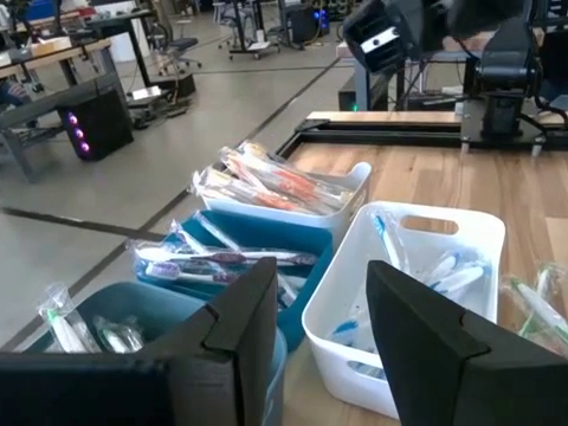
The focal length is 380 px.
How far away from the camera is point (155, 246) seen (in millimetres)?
406

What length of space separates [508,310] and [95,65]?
4045mm

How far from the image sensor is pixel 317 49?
18.563 ft

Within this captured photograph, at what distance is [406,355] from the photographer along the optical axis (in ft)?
0.255

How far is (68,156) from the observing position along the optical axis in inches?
139.20

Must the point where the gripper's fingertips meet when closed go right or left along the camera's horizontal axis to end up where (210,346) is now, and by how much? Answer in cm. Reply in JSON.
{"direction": "left", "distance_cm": 2.3}

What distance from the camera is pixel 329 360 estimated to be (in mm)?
280

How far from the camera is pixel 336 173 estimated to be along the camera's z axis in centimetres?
65.7

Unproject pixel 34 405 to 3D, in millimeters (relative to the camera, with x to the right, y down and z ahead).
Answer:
(-23, 18, 35)

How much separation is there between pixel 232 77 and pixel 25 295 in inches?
156.17

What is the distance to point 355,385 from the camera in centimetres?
28.7

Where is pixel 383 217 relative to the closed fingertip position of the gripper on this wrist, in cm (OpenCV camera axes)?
(8.9, -1.6, 27.6)

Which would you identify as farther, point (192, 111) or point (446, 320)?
point (192, 111)

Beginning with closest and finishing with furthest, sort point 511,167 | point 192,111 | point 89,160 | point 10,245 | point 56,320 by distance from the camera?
point 56,320 → point 511,167 → point 10,245 → point 89,160 → point 192,111

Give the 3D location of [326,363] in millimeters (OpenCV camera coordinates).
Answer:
(32, 114, 287)

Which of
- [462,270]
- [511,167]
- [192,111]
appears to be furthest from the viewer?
[192,111]

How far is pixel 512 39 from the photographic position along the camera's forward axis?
22.25 inches

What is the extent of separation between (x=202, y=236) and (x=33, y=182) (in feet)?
10.925

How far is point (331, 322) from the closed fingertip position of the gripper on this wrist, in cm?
24.4

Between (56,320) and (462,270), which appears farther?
(462,270)

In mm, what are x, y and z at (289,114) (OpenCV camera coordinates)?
(50, -918, 3566)

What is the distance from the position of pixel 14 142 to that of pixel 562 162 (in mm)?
3533

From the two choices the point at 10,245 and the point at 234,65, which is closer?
the point at 10,245

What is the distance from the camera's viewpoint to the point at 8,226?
2.549m

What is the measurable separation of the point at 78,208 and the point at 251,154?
2.524 m

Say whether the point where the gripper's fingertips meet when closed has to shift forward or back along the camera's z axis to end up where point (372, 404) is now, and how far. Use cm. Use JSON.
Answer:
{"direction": "forward", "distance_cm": 18.5}

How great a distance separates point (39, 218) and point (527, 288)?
293.8cm
